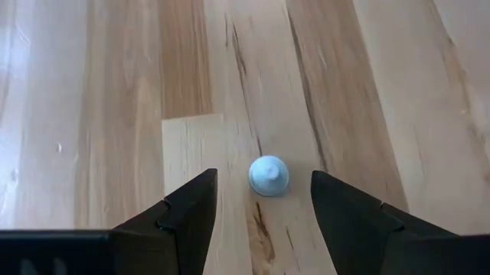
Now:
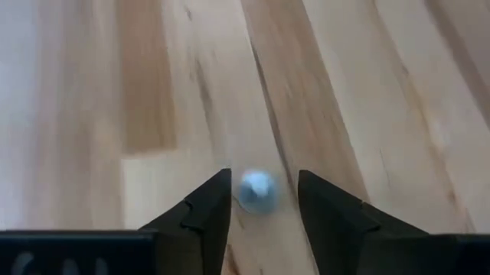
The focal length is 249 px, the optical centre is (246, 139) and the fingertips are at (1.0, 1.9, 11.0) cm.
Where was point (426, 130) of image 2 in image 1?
[467, 109]
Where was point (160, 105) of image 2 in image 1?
[197, 71]
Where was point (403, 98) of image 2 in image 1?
[445, 73]
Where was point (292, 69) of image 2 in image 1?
[327, 37]
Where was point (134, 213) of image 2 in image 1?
[171, 174]
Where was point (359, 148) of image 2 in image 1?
[393, 123]
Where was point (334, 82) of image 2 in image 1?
[371, 52]
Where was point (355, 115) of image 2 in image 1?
[391, 90]
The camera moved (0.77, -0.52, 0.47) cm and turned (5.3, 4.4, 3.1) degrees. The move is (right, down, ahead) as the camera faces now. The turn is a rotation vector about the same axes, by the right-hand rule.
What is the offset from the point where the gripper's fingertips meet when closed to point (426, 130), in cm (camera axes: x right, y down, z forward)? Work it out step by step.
Same point in image 1: (467, 109)
Lens distortion: small
Without the rotation = (467, 109) rotated by (-5.3, -4.4, -3.1) degrees = (432, 123)
Shift in y = 123 - 130 = -7 px, too small to triangulate
Estimated depth: about 14.9 cm
Right of the camera = (x - centre x) * depth / focal length = (426 - 246) * 14.9 / 249 = 10.8 cm
Down from the camera = (y - centre y) * depth / focal length = (130 - 139) * 14.9 / 249 = -0.5 cm
Offset = (right, down, depth) - fingertips = (10.8, -0.5, 14.9) - (1.0, 1.9, 11.0) = (9.8, -2.4, 3.9) cm
Between the fingers? no
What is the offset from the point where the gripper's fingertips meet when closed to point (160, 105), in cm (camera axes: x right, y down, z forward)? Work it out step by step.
Same point in image 1: (197, 71)
Lens distortion: small
Without the rotation = (197, 71) rotated by (-5.3, -4.4, -3.1) degrees = (175, 97)
Shift in x = 175 - 160 = 15 px
Pixels from centre = 175 - 246 = -71 px
Depth = (focal length * move right - pixels from centre * move ahead) / shift = (249 * 0.77 - (-71) * 0.47) / 15 = (191.73 - (-33.37)) / 15 = 225.1 / 15 = 15.0 cm
Right of the camera = (x - centre x) * depth / focal length = (160 - 246) * 15.0 / 249 = -5.2 cm
Down from the camera = (y - centre y) * depth / focal length = (105 - 139) * 15.0 / 249 = -2.0 cm
Offset = (right, down, depth) - fingertips = (-5.2, -2.0, 15.0) - (1.0, 1.9, 11.0) = (-6.2, -3.9, 4.0) cm
Between the fingers? no
